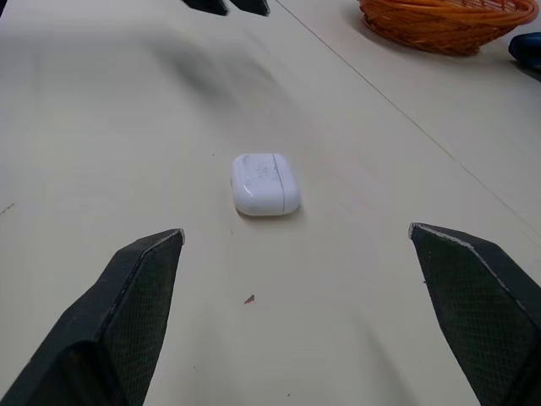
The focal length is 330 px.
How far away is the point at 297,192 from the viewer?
8.69 inches

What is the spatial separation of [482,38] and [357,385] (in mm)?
509

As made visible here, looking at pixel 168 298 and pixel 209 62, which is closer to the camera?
pixel 168 298

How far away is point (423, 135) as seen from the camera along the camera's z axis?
324 mm

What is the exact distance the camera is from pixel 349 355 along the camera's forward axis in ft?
0.522

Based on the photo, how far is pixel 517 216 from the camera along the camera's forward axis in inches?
10.26

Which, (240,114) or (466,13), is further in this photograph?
(466,13)

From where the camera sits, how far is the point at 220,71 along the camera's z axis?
1.141ft

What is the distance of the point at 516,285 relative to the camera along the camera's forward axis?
6.4cm

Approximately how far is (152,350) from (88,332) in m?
0.023

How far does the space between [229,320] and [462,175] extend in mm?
245

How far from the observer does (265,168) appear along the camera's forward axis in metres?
0.232

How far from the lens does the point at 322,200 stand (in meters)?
0.236

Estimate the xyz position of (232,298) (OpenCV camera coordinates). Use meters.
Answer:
(-0.021, 0.048, 0.167)

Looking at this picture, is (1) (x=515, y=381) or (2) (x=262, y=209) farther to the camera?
(2) (x=262, y=209)

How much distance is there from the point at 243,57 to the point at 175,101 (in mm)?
127

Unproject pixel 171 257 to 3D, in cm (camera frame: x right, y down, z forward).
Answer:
(-2.9, 1.5, 9.2)

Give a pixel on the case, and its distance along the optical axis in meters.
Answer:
(265, 183), 0.220 meters
